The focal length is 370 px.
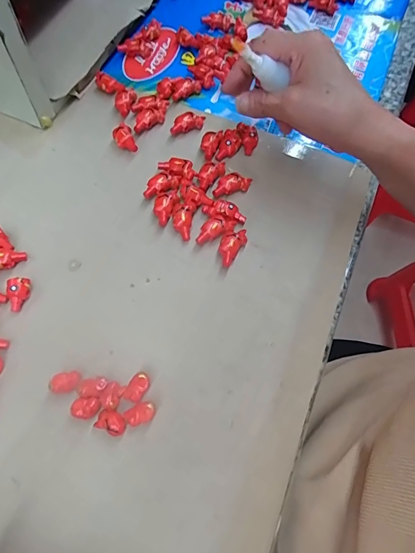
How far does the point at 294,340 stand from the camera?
0.958 feet

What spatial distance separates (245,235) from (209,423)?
157mm

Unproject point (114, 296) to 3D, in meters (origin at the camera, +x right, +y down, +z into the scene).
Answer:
(-0.074, 0.016, 0.296)

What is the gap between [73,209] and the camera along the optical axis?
33.2 cm

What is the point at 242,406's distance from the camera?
0.27 metres

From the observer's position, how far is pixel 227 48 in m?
0.42

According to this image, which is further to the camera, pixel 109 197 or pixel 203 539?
pixel 109 197

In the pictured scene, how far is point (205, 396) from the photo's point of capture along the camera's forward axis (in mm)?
268

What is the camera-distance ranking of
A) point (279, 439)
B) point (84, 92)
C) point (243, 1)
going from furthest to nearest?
point (243, 1) → point (84, 92) → point (279, 439)

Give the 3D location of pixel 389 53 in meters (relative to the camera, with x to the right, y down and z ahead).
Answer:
(0.217, -0.265, 0.441)

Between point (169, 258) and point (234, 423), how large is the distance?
13.9cm

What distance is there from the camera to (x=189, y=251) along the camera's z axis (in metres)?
0.32

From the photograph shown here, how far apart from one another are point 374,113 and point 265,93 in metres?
0.09

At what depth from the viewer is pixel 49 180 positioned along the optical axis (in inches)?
13.66

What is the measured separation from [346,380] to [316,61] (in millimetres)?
272

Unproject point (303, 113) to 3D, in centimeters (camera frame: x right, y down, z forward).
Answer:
(7.4, -12.6, 28.6)

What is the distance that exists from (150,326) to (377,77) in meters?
0.38

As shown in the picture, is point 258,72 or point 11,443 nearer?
point 11,443

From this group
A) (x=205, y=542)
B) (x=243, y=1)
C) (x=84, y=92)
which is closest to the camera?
(x=205, y=542)

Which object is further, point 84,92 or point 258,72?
point 84,92

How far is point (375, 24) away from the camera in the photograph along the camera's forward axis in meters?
0.46

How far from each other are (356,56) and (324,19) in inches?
3.00

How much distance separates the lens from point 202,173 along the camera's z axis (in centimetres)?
33.9
